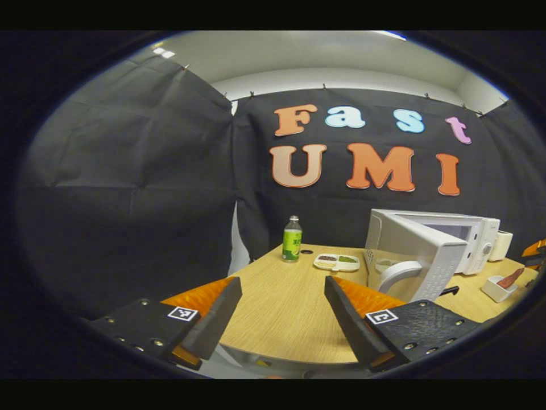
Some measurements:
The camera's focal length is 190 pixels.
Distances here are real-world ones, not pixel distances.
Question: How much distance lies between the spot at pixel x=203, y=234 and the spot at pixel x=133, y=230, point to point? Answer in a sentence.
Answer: The spot at pixel x=203, y=234 and the spot at pixel x=133, y=230 are 41.1cm apart.

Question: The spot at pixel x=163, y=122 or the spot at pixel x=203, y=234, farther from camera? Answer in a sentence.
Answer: Of the pair the spot at pixel x=163, y=122 and the spot at pixel x=203, y=234, the one farther out is the spot at pixel x=203, y=234.

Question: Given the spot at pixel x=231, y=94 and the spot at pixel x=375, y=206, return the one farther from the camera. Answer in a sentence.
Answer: Ranking the spot at pixel x=231, y=94 and the spot at pixel x=375, y=206 by depth, the farther comes out as the spot at pixel x=231, y=94.

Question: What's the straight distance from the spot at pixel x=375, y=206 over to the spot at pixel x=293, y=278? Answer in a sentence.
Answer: The distance from the spot at pixel x=375, y=206 to the spot at pixel x=293, y=278 is 64.2cm.

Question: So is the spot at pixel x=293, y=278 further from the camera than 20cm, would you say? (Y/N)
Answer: Y.

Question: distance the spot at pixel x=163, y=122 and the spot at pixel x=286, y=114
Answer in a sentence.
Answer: In the real scene, the spot at pixel x=163, y=122 and the spot at pixel x=286, y=114 are separated by 76.0cm, point to point.

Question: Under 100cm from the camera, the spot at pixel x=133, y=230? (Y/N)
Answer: Y.

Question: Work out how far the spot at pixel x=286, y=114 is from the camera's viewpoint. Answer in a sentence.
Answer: The distance between the lens and the spot at pixel x=286, y=114 is 105.9cm.

